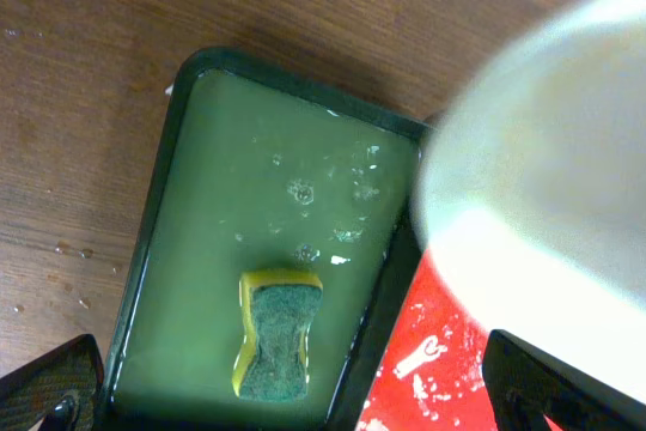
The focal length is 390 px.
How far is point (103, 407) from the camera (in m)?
0.272
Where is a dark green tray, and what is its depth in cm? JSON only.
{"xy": [224, 59], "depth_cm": 23.4}
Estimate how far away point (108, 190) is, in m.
0.255
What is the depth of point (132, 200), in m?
0.260
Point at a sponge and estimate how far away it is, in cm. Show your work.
Pixel: (279, 292)
Edges: (272, 400), (282, 269)
Apparent span = √((282 − 272)² + (400 − 269)²) = 131 px
Actual span ≈ 9.7 cm
Distance = focal length × actual span ÷ apparent span = 390 × 9.7 ÷ 131 = 28.9 cm
